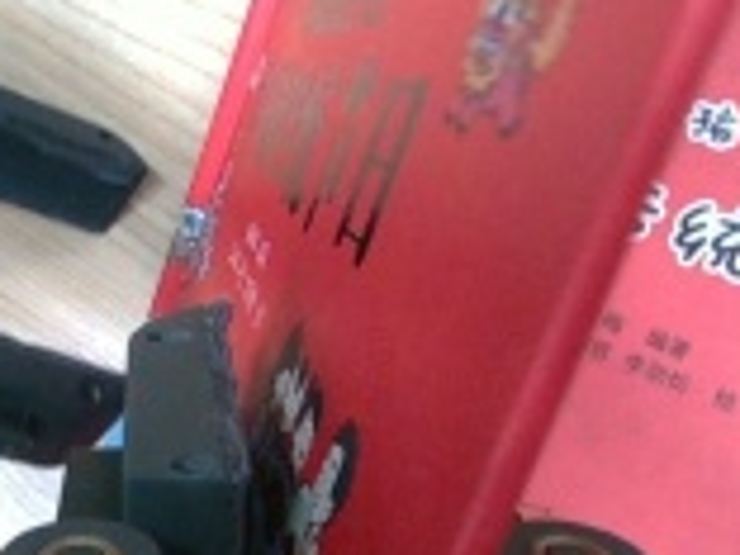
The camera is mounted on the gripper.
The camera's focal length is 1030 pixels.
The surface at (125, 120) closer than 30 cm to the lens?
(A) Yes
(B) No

(A) Yes

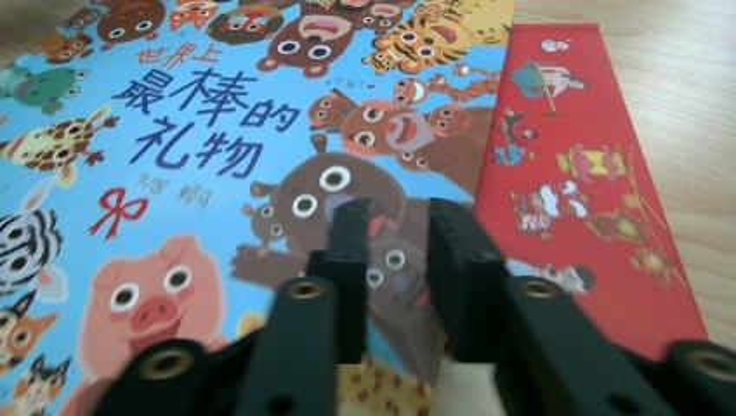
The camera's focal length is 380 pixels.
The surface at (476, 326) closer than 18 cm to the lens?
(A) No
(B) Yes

(B) Yes

